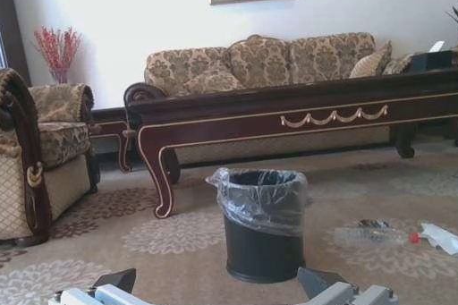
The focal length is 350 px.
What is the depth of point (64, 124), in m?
1.701
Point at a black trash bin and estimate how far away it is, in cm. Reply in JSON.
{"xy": [263, 202], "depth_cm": 87.0}
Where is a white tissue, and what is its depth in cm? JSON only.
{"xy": [452, 243], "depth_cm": 99.5}
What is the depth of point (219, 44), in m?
3.356
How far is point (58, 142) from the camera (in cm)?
154.4
